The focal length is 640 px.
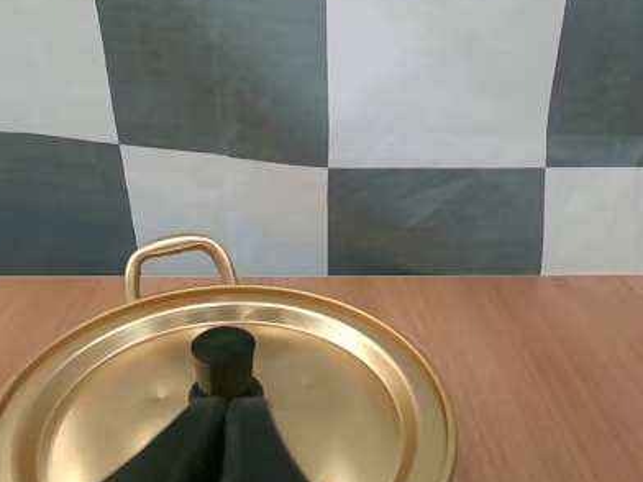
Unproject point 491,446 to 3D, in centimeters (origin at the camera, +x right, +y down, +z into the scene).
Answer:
(8.4, 10.3, 31.6)

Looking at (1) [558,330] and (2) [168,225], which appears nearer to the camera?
(1) [558,330]

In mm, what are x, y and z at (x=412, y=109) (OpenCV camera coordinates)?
(62, -90, 443)

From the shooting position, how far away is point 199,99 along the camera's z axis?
0.44 metres

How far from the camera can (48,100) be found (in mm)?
461

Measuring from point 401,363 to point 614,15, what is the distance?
1.001 feet

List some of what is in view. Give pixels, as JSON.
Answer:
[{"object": "black knob", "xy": [225, 356]}, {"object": "loop handle", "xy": [177, 259]}]

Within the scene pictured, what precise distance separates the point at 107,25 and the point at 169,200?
131mm

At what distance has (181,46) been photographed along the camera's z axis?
16.85 inches

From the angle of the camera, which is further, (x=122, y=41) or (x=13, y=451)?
(x=122, y=41)

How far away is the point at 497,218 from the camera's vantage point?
0.47 metres

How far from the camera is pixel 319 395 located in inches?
9.98

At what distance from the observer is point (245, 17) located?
1.383 feet

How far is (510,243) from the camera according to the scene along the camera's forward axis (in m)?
0.47

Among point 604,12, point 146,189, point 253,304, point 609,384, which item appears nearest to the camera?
point 253,304

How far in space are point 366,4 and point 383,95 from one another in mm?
60

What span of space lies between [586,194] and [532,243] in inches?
2.03

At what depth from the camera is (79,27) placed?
43.0 cm
